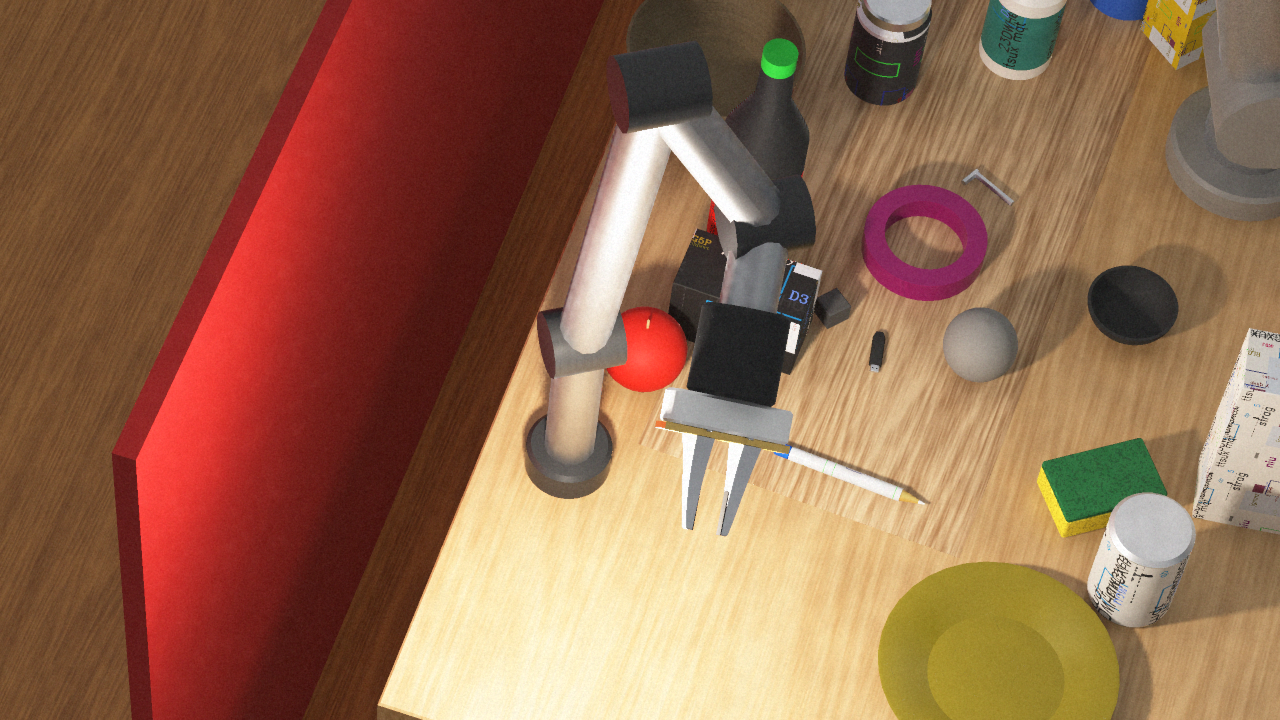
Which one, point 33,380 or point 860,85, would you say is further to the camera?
point 33,380

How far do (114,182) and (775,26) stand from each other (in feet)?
3.77

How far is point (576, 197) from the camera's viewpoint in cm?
441.8

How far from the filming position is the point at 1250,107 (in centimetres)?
333.2

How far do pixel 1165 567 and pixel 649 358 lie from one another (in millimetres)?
483

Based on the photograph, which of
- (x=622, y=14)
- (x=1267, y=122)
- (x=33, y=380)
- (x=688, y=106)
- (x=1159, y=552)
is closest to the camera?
(x=688, y=106)

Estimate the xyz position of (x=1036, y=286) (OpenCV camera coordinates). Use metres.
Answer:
(0.361, -0.067, 3.404)

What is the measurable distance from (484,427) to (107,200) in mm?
534

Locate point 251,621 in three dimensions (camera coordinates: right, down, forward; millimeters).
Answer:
(-370, 249, 3559)

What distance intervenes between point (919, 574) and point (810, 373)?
22.1cm

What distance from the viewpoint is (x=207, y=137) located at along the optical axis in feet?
14.51

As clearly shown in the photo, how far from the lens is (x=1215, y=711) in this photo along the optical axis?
317.6 centimetres

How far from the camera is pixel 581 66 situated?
4.53m

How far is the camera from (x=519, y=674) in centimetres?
314.3

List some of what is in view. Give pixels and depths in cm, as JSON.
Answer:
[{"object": "plug", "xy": [877, 351], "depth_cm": 334.4}, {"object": "cube", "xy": [832, 308], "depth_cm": 334.5}]

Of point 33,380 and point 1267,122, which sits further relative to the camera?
point 33,380

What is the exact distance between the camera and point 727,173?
272.3 centimetres

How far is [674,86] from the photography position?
263.6 centimetres
